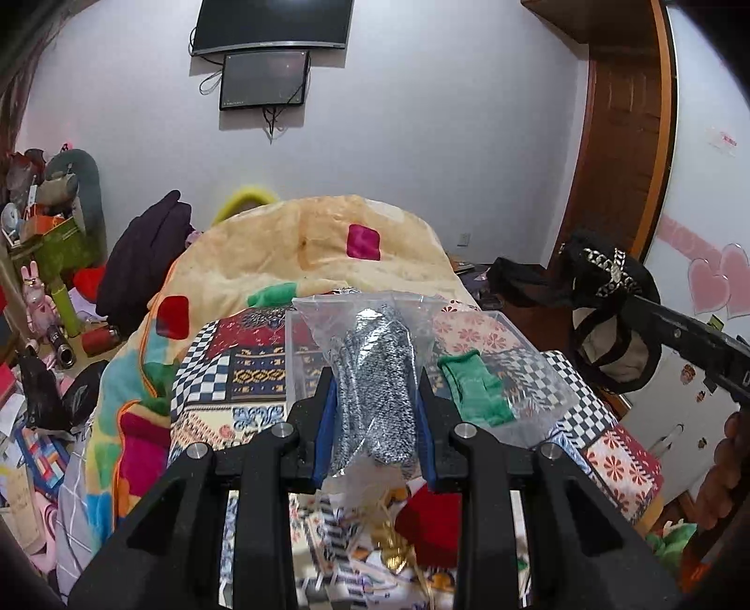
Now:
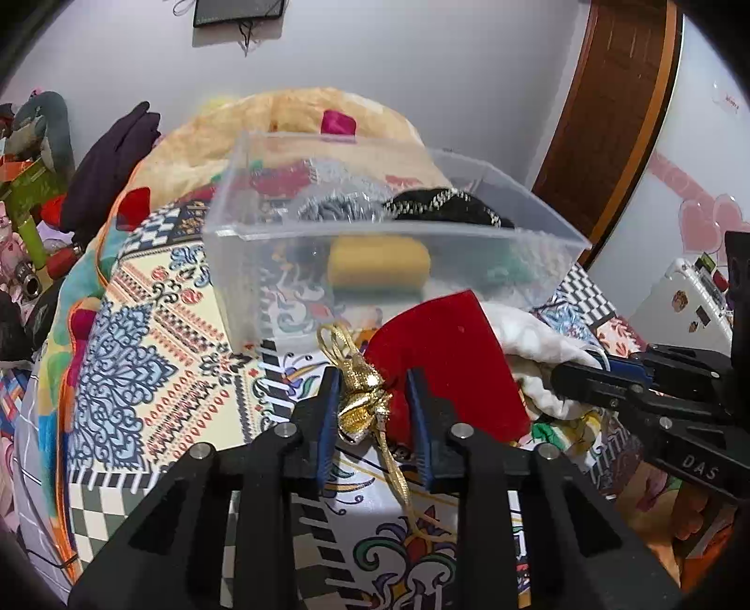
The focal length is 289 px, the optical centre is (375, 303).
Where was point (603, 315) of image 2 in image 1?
[598, 432]
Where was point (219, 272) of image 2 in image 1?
hidden
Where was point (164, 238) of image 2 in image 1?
[222, 393]
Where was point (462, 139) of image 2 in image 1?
[480, 221]
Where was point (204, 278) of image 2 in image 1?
hidden
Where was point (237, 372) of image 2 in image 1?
[304, 520]
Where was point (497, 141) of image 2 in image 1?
[513, 220]
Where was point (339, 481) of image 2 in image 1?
[375, 586]
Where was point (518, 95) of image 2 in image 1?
[530, 169]
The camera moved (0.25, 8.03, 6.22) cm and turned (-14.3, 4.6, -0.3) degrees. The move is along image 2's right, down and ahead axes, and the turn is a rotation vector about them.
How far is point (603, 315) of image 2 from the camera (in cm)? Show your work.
Match in image 1: (598, 432)
Lens distortion: too large to triangulate
Estimated depth ≈ 25.0 cm
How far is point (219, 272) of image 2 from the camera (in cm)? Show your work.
Match in image 1: hidden, so can't triangulate
Estimated depth ≈ 10.0 cm
